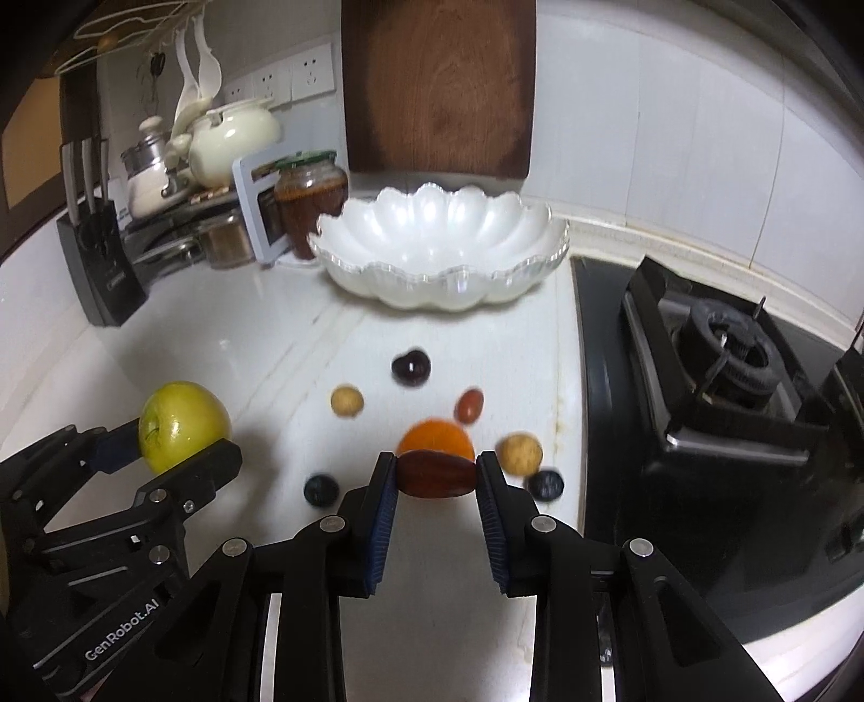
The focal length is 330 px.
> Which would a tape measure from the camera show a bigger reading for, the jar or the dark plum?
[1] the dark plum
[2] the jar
[2]
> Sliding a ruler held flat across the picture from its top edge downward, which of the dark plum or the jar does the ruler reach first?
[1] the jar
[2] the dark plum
[1]
